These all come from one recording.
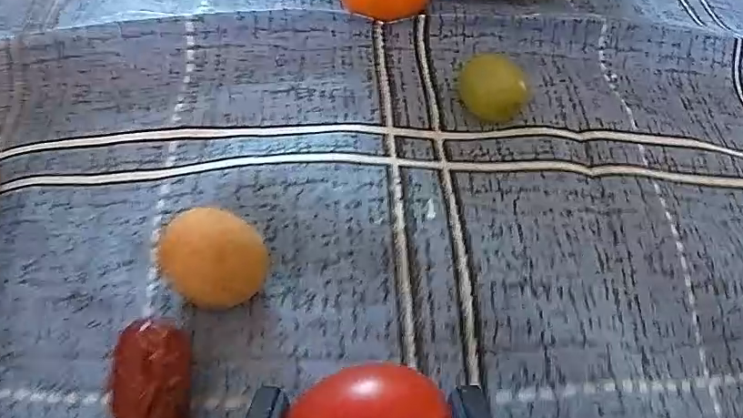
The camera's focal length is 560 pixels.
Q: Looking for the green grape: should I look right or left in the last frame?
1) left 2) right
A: 2
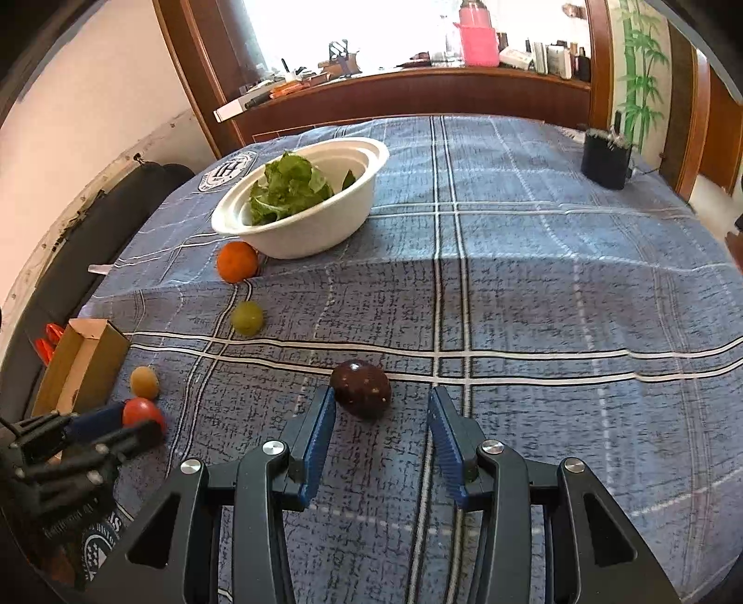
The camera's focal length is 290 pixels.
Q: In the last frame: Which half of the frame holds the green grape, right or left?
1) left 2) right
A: 1
